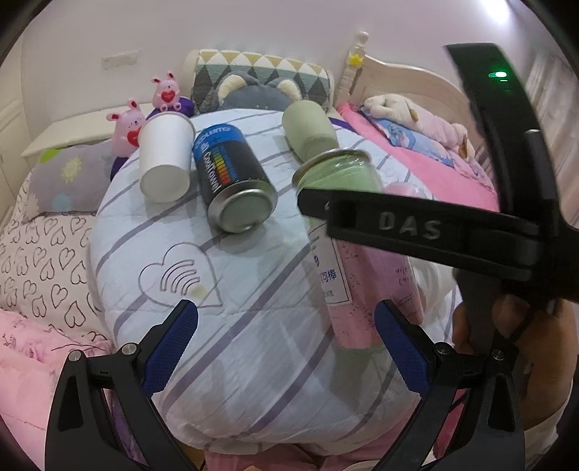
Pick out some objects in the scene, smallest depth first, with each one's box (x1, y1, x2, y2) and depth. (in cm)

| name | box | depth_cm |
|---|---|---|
| black can | [193, 124, 278, 233] | 16.9 |
| white paper cup | [138, 112, 195, 203] | 18.5 |
| light green cup | [282, 100, 339, 162] | 28.4 |
| pink bunny figurine | [106, 99, 145, 157] | 39.3 |
| pink bunny figurine | [151, 71, 181, 112] | 62.1 |
| gray plush toy | [211, 73, 301, 111] | 75.6 |
| yellow star | [348, 54, 363, 67] | 86.5 |
| triangle patterned cushion | [191, 49, 333, 114] | 89.1 |
| blue pillow | [360, 108, 455, 168] | 93.9 |
| white plush toy | [364, 94, 475, 160] | 96.5 |

